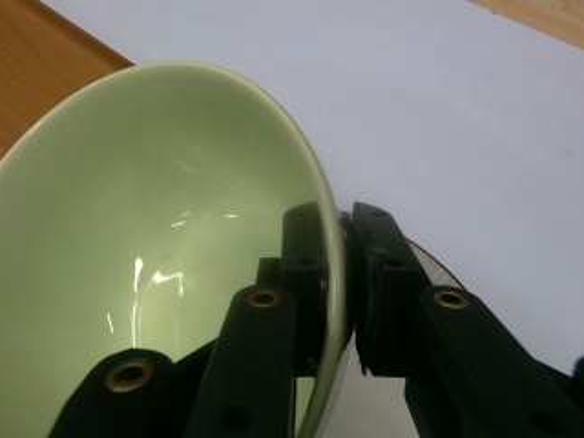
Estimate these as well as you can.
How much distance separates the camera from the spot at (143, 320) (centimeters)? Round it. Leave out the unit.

17

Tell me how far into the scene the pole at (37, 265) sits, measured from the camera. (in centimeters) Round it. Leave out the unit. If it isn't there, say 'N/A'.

N/A

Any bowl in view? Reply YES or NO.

YES

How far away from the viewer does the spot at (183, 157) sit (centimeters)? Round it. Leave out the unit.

17

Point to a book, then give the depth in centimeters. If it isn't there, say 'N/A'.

N/A

